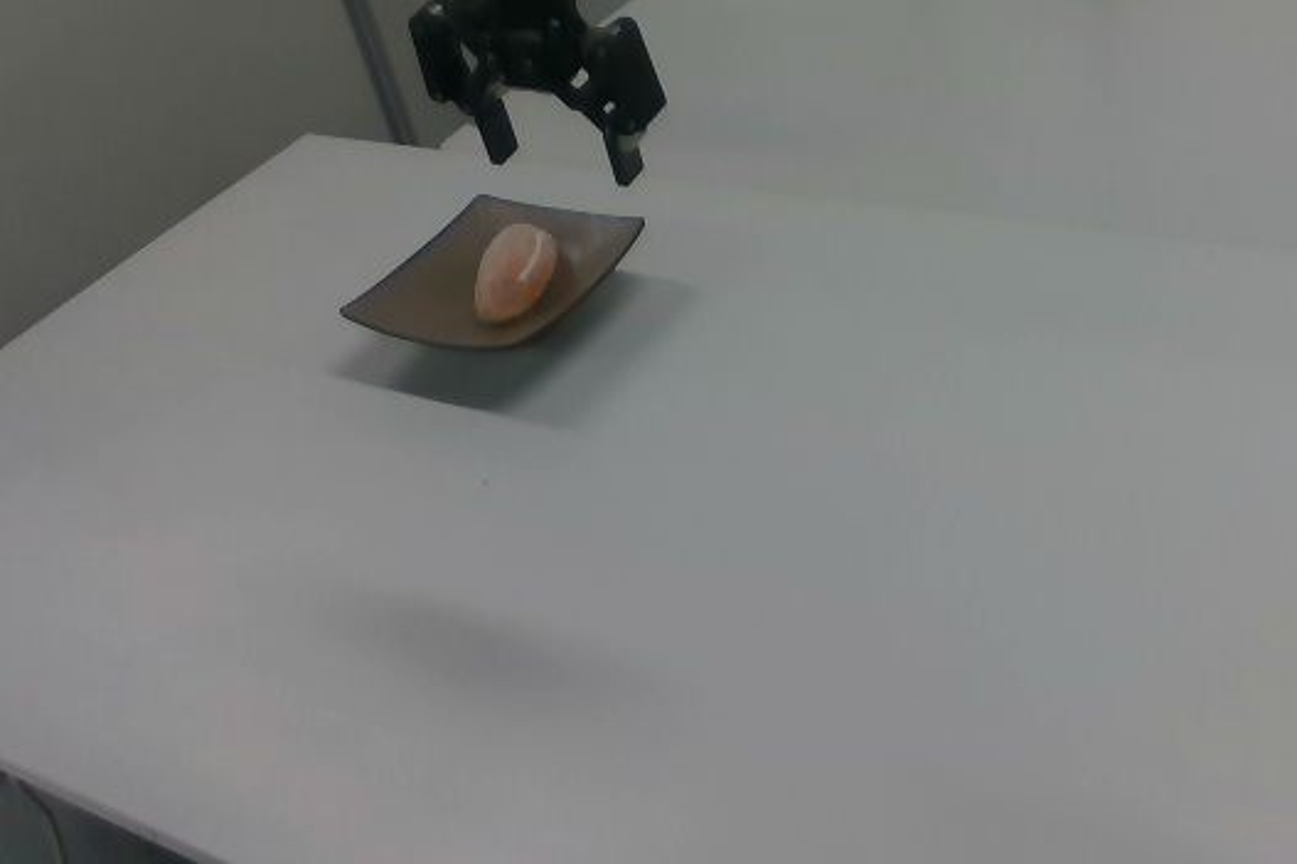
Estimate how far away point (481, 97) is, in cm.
87.0
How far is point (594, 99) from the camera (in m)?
0.840
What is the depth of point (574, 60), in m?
0.827
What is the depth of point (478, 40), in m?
0.847
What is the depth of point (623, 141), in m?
0.856
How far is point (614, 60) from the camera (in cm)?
80.9
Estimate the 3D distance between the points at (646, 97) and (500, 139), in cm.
11.9
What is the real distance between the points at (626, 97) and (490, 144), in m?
0.123
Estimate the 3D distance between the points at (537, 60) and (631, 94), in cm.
5.6
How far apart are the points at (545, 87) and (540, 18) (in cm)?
5.6
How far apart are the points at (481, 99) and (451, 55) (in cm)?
3.6
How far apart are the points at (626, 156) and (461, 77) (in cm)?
12.0
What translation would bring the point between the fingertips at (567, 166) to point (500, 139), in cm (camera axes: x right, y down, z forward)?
-4.2, -1.7, 0.9
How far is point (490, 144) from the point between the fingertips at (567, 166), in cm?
4.8
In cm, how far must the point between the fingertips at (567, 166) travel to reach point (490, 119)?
5.4
